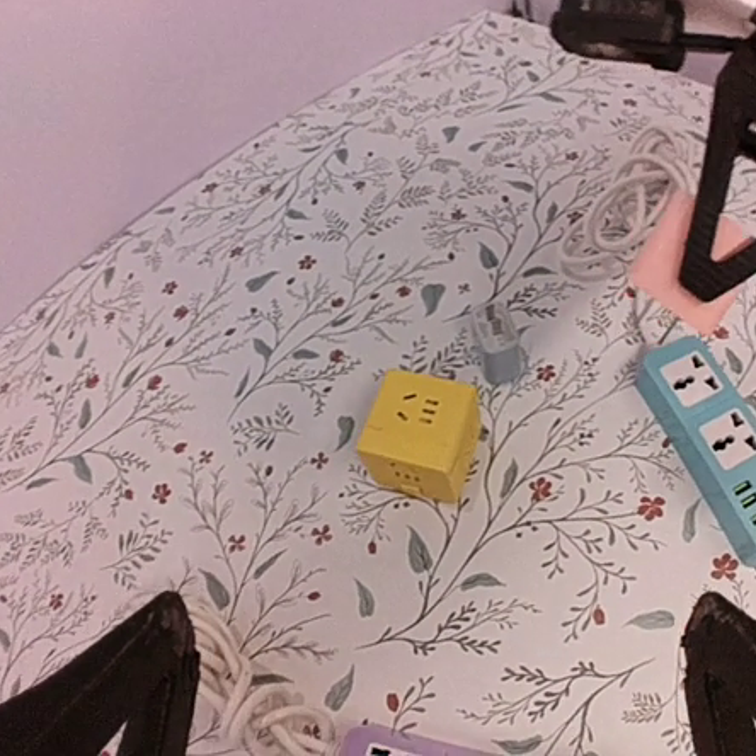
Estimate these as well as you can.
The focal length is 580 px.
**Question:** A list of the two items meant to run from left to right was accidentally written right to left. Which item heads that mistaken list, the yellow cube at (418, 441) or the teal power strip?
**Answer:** the teal power strip

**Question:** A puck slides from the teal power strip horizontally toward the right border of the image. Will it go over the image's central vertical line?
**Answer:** no

